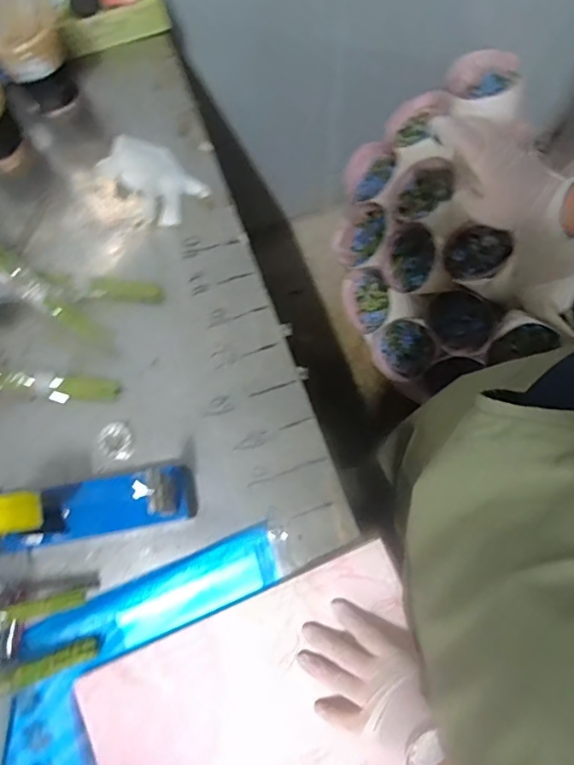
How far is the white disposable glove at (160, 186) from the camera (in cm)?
68.1
